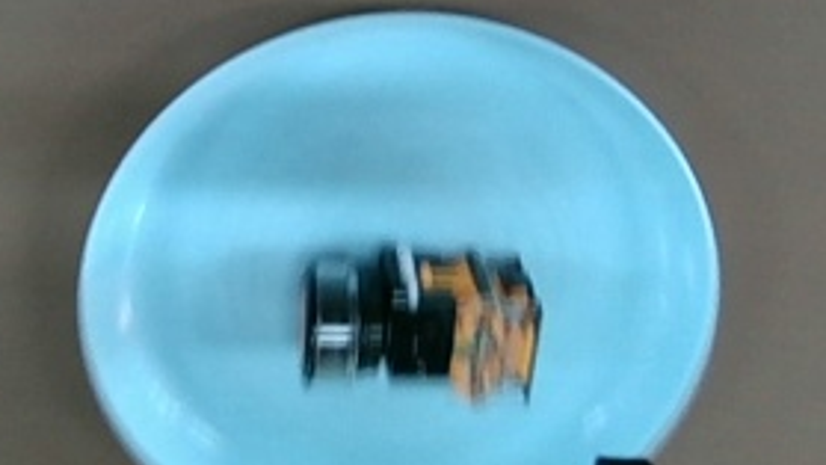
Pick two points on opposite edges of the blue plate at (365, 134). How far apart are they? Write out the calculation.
Real size ≈ 18.3 cm
Opposite edges: (81, 290), (714, 290)
Apparent size = 714 - 81 = 633 px
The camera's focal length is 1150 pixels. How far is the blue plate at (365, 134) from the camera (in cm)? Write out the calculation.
Distance = focal length × real size / apparent size = 1150 × 18.3 / 633 = 33.2 cm
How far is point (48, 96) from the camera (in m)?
0.324
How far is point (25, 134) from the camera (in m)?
0.328
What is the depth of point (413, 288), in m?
0.323
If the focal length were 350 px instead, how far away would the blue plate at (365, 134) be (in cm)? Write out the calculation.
Distance = focal length × real size / apparent size = 350 × 18.3 / 633 = 10.1 cm
